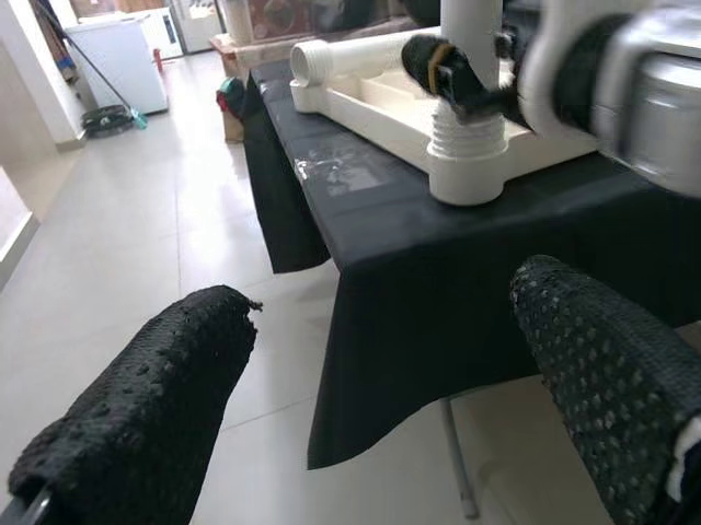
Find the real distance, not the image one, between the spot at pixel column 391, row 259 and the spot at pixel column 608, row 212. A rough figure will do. Roughly 14 cm.
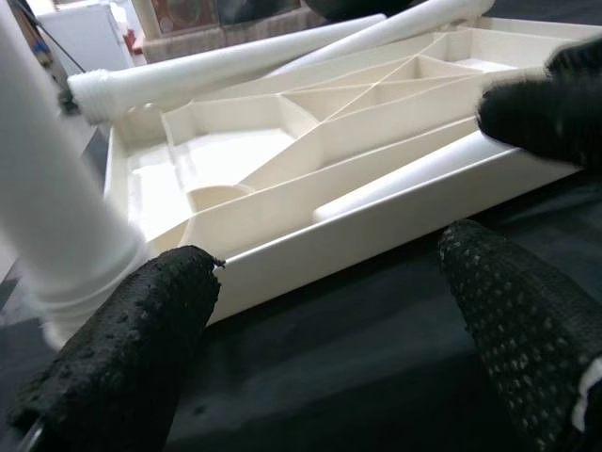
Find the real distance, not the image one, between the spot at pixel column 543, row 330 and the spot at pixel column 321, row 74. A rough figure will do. Roughly 36 cm.
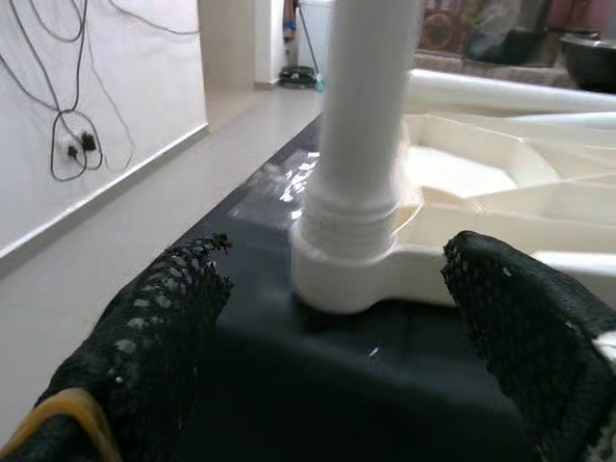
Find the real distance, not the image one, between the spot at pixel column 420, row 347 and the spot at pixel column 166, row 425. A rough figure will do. Roughly 14 cm.
